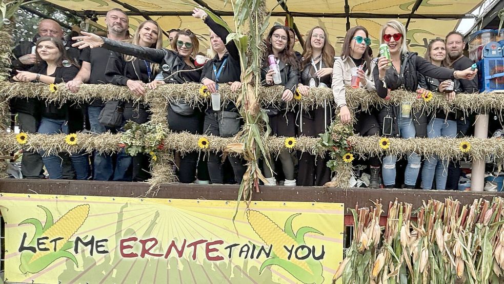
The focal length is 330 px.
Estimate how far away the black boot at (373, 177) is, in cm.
311.1
